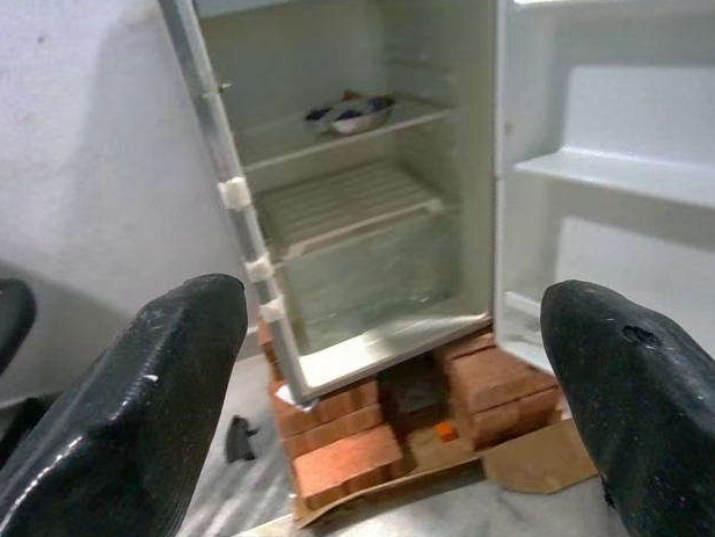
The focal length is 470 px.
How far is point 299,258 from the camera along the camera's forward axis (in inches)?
31.35

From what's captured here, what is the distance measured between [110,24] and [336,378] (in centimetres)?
76.6

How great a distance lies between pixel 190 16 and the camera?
516 mm

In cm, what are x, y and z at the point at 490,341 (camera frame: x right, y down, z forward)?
(26.6, 14.6, 92.2)

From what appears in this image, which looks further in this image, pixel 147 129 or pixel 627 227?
pixel 147 129

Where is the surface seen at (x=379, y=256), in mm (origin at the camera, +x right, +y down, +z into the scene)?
(41, -22, 866)

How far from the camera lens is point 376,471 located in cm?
87.1

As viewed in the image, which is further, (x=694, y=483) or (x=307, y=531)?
(x=307, y=531)

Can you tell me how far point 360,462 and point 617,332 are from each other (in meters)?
0.88

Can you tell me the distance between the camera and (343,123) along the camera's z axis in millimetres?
730

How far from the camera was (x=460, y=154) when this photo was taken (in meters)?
0.82

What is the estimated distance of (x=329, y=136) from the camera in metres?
0.74

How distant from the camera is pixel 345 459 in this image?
0.89 m

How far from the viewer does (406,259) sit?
2.929 feet

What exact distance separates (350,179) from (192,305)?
89.7 centimetres

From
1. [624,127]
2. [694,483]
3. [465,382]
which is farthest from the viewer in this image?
[465,382]

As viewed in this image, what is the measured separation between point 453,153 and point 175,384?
0.83 m

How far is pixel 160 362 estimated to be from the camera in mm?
65

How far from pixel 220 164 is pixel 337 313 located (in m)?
0.39

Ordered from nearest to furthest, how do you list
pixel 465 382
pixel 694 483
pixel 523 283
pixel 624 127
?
pixel 694 483 → pixel 624 127 → pixel 523 283 → pixel 465 382

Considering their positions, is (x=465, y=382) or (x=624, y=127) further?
(x=465, y=382)

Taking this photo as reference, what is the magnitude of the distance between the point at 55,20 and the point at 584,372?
41.01 inches

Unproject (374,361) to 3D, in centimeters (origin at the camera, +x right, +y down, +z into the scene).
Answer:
(3.3, 17.3, 86.8)
